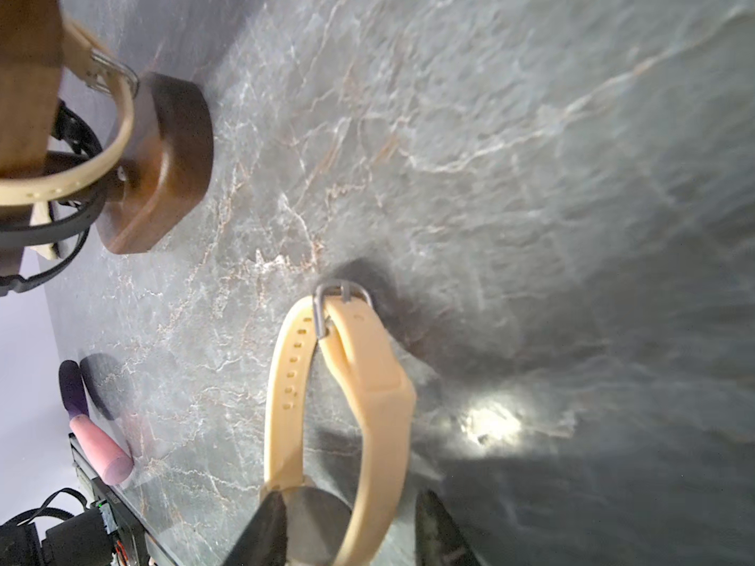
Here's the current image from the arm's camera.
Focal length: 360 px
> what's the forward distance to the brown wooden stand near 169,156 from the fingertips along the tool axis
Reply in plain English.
Projected onto the approach axis, the distance from the fingertips to the brown wooden stand near 169,156 comes to 8.9 cm.
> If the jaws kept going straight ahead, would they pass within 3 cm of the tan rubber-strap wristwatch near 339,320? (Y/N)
N
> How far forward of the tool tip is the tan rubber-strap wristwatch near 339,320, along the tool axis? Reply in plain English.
Looking down the gripper's axis, the fingertips are behind the tan rubber-strap wristwatch near 339,320 by 1.6 cm.
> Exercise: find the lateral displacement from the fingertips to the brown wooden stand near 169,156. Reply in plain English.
To be in line with the brown wooden stand near 169,156, the fingertips should slide 7.2 cm left.
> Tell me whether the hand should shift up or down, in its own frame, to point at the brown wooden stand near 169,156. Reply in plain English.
In the gripper frame, pointing straight at the brown wooden stand near 169,156 requires the gripper to move up.
